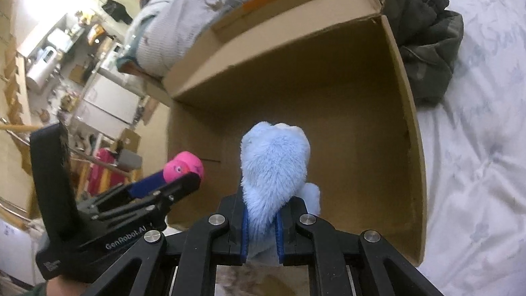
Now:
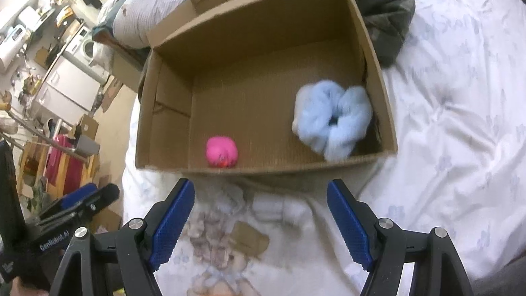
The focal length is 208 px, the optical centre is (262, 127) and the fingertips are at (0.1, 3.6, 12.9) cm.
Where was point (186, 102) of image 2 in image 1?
[216, 147]
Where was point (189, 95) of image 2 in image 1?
[219, 140]
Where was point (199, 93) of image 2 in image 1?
[230, 137]
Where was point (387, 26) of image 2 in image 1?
[435, 60]
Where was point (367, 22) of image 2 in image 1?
[411, 56]
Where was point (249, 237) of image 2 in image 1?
[276, 291]
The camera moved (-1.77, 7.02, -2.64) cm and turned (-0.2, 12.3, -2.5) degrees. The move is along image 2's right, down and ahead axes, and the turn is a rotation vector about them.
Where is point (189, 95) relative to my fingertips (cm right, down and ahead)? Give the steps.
Same point in image 1: (219, 140)
Lens distortion: small
Without the rotation = (219, 140) rotated by (0.2, -12.3, 2.5) degrees = (169, 137)
Parallax in y = 137 − 95 = 42 px
Pixels from centre = 137 − 127 = 10 px
Depth = (focal length × move down − pixels from centre × move ahead) / parallax = (208 × 7.02 − 10 × (-2.64)) / 42 = (1460.16 − (-26.4)) / 42 = 1486.56 / 42 = 35.4 cm
Right of the camera ≈ -13.1 cm
Down from the camera ≈ -5.7 cm
Offset = (right, down, depth) − fingertips = (-13.1, -5.7, 35.4) − (0.1, 3.6, 12.9) = (-13.2, -9.3, 22.5) cm
Between the fingers? no
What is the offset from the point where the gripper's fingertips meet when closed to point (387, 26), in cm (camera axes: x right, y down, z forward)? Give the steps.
Same point in image 1: (435, 60)
Lens distortion: too large to triangulate
Depth by eye ≈ 21.8 cm
Right of the camera ≈ 16.8 cm
Down from the camera ≈ -13.5 cm
Offset = (right, down, depth) − fingertips = (16.8, -13.5, 21.8) − (0.1, 3.6, 12.9) = (16.7, -17.1, 8.9) cm
Between the fingers? no
